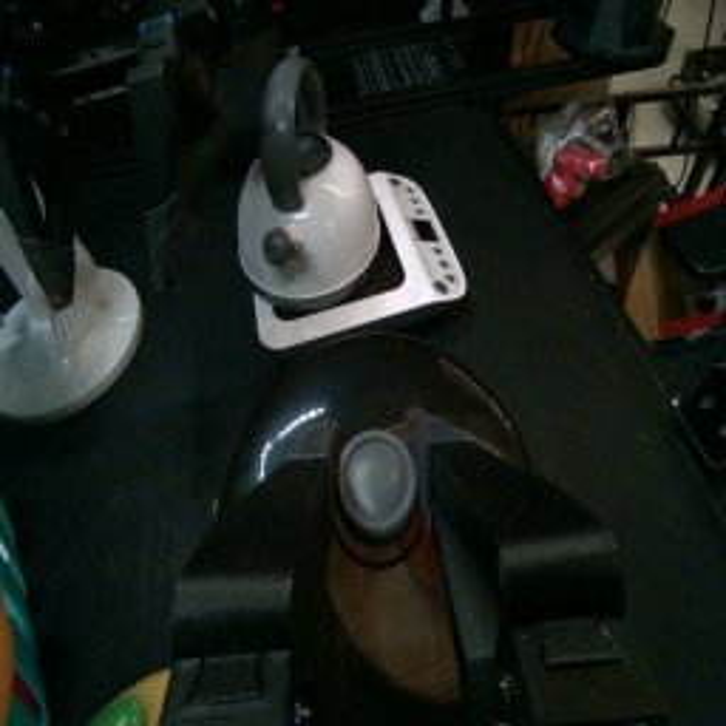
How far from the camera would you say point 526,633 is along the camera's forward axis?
71 mm

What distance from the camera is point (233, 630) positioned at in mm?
69

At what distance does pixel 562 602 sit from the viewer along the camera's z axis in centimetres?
7.1

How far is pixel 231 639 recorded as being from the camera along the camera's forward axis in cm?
6.9

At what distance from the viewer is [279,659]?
69 millimetres
